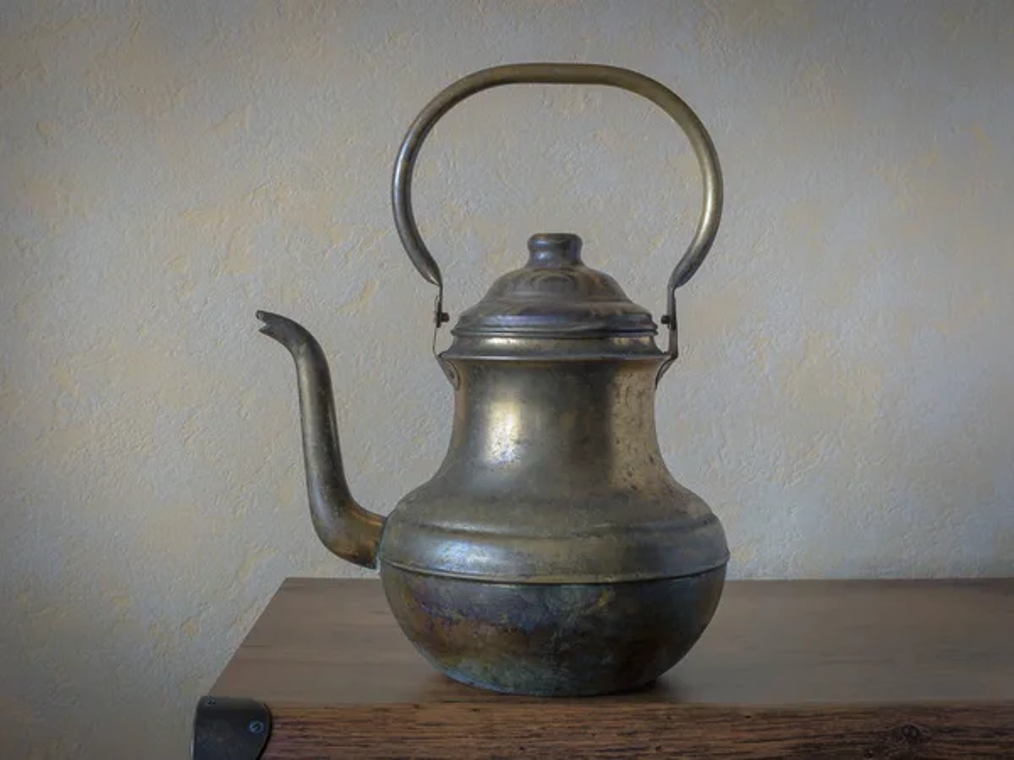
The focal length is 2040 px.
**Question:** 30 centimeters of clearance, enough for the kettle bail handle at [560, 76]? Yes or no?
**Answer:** Yes.

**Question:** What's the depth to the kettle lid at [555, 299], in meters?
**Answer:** 1.096 meters.

